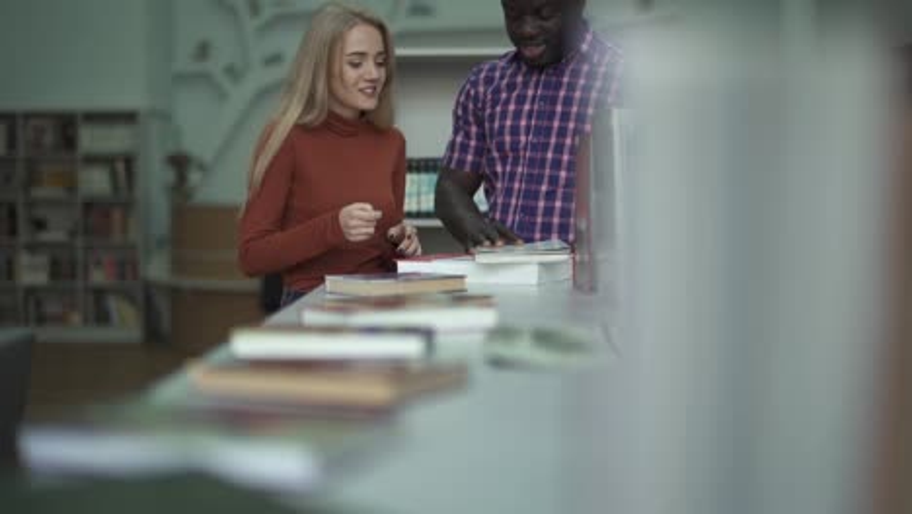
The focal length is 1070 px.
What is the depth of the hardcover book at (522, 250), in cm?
176.4
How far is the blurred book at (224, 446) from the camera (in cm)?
58.6
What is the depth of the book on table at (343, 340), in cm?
87.0
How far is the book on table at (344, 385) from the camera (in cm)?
72.0
